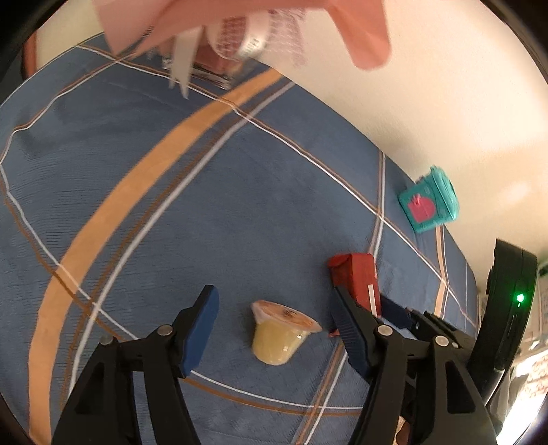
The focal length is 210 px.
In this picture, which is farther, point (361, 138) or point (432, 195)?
point (361, 138)

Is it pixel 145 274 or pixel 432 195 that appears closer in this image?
pixel 145 274

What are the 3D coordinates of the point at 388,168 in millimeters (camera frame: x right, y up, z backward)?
(195, 112, -307)

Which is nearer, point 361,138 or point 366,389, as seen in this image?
point 366,389

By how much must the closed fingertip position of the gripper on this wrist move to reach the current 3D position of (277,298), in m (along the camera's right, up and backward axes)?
(0.004, -0.014, -0.025)

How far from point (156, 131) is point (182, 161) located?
0.044m

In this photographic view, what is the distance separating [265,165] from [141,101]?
152 millimetres

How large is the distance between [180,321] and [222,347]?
6.6cm

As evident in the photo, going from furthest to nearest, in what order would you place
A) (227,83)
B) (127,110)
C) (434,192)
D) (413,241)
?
(413,241), (434,192), (227,83), (127,110)

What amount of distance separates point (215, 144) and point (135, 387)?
0.675ft

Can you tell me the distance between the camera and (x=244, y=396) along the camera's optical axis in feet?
0.391

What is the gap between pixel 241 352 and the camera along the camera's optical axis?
0.131m

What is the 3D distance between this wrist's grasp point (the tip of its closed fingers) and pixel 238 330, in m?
0.040

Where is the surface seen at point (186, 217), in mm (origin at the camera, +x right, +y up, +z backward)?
(-63, 13, -145)

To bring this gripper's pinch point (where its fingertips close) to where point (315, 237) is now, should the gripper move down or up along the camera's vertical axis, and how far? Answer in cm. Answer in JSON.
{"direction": "up", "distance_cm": 3.3}

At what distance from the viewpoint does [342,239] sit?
0.202 metres

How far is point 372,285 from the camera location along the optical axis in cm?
16.9

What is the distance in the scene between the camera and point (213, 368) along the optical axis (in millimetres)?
119

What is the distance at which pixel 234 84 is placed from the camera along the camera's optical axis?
0.709 feet

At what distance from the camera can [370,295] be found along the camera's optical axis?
0.542ft

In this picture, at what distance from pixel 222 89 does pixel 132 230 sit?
19.2cm

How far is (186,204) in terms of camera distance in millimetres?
147

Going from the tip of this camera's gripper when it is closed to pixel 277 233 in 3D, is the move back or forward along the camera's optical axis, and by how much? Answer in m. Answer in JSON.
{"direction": "forward", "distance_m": 0.042}

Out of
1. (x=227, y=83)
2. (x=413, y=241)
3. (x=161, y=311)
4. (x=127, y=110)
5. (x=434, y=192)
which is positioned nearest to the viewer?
(x=161, y=311)

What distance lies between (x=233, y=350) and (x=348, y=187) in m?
0.206

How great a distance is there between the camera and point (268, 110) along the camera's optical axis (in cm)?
22.2

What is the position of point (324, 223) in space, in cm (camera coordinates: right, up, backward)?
(4.9, 1.1, -19.8)
